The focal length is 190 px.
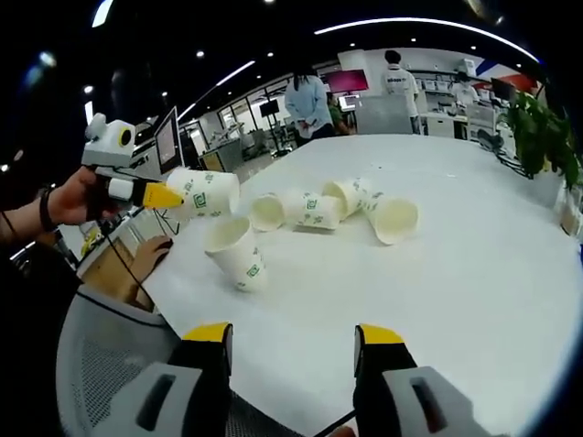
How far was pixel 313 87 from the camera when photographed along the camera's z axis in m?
1.49

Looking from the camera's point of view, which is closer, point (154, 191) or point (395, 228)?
point (154, 191)

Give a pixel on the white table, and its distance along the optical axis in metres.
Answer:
(455,273), 0.177 metres

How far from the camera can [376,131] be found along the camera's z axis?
4.351 feet

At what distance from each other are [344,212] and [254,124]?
5.66m

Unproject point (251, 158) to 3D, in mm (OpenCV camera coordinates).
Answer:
(-1107, -1680, 5064)

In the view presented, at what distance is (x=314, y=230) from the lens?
349 millimetres

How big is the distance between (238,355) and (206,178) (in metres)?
0.22

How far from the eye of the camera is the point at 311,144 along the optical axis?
1.08 metres

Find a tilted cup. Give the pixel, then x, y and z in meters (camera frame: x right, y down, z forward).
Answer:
[238,256], at (-0.064, 0.046, 0.221)

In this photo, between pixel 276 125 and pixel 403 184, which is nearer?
pixel 403 184

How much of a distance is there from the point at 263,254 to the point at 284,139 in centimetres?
478.0

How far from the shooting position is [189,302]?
0.27 meters

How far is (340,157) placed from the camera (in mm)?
705

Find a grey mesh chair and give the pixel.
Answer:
(99, 365)

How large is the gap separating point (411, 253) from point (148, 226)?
3.53 metres

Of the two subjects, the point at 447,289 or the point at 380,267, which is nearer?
the point at 447,289

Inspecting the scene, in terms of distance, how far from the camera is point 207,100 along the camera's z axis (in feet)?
14.82

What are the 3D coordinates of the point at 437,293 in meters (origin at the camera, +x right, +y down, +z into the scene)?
(0.174, 0.086, 0.168)

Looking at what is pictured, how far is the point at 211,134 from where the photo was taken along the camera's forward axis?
5370mm
